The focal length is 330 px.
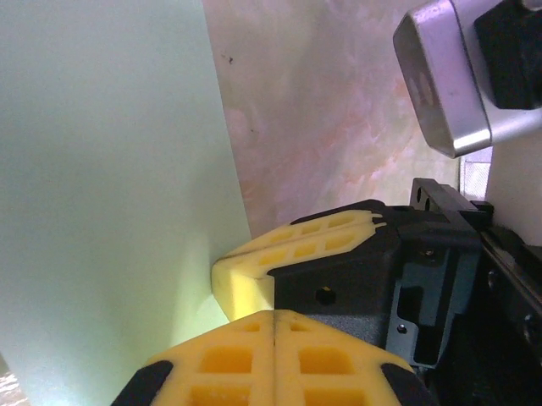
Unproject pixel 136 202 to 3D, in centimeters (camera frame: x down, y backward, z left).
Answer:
(0.0, -10.6, 4.3)

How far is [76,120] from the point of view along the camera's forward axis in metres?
0.090

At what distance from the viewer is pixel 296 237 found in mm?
122

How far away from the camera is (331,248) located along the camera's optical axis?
0.104m

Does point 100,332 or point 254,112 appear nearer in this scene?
point 100,332

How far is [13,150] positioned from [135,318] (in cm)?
6.2

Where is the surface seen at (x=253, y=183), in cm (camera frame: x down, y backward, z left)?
(-0.8, -14.2, 0.7)

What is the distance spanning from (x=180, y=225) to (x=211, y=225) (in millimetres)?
13

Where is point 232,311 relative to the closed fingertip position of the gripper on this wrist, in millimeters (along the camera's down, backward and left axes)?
(8, -21, 15)

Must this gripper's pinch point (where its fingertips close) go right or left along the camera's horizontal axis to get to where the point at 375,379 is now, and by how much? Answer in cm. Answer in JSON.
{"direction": "right", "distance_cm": 1.7}

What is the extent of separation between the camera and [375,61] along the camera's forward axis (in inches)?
8.07

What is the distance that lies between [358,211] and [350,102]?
0.089 m

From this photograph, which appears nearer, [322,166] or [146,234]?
[146,234]

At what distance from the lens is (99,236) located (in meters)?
0.098

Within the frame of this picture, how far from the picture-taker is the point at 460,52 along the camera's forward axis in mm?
80

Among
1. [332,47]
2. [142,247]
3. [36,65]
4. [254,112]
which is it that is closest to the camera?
[36,65]

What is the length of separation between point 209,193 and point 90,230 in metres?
0.043

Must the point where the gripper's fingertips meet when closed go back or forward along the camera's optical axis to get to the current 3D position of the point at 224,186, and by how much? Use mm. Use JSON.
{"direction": "forward", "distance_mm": 35}

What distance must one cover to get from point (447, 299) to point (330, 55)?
0.131 metres

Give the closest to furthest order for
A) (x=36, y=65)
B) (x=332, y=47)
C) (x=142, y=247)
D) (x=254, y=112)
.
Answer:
(x=36, y=65) → (x=142, y=247) → (x=254, y=112) → (x=332, y=47)

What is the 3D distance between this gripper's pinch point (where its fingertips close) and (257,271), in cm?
1.4

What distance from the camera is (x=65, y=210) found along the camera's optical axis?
0.299ft

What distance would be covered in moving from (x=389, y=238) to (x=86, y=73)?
0.097 metres

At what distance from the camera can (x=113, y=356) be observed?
0.106m

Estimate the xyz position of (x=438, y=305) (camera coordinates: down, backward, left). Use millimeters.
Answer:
(29, -94, -47)

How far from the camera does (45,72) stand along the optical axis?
3.31 inches

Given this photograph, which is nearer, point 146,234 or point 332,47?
point 146,234
